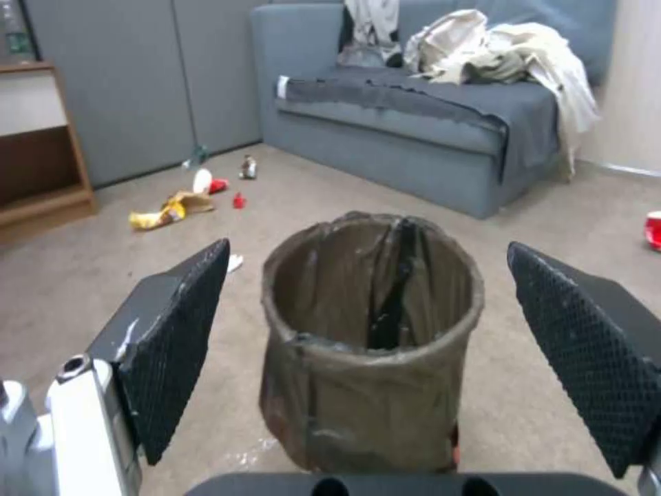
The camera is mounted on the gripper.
The spot at <142, 238> appears at a camera distance of 1165 mm.
distance from the spot at <139, 140> to the trash can near <370, 337> is roughly 1602 mm
Going straight from the spot at <142, 238> to the spot at <567, 136> covers 1522 mm.
Between the spot at <202, 440> and the spot at <89, 59>, the one more in the foreground is the spot at <202, 440>.
Between the trash can near <370, 337> and the spot at <567, 136>, the more distant from the lens is the spot at <567, 136>.
The photo places the spot at <139, 140> at a depth of 1660 mm.
The estimated depth of the spot at <217, 368> from the camera is 675 mm.
From the lens, the spot at <325, 303> is about 507 mm away.
